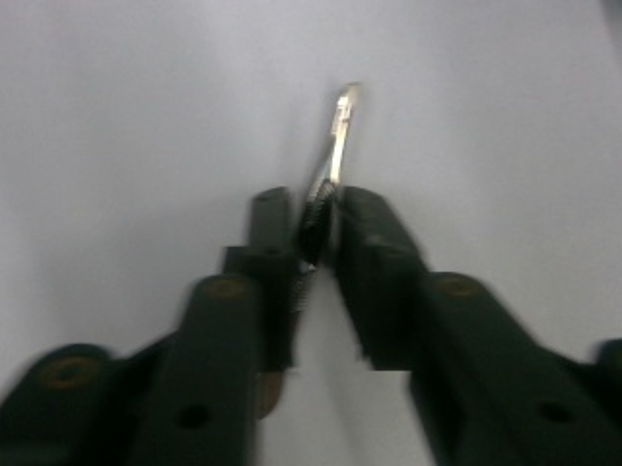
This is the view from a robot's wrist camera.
Input: Please report the distance between the lens and the spot at column 609, row 45. I need it in centimetres. Format: JSON
Output: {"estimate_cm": 10.9}
Input: Q: distance between the spot at column 372, row 51 and the spot at column 609, row 45 in centimetres? Format: JSON
Output: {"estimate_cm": 5.8}
Input: More than 6 cm between the camera and the spot at column 442, row 245? Format: JSON
Output: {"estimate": true}
